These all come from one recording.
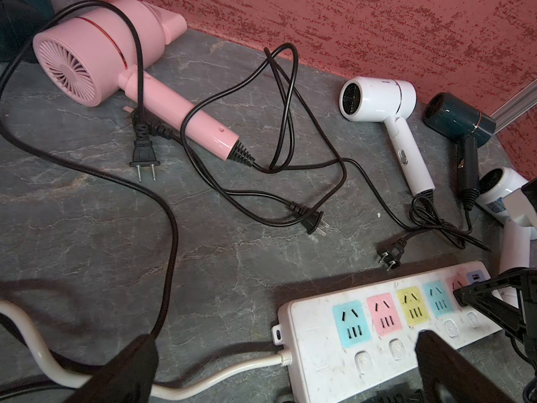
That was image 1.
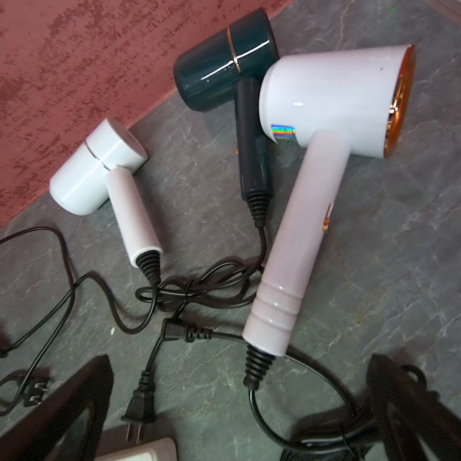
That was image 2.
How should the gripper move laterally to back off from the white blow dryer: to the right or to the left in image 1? left
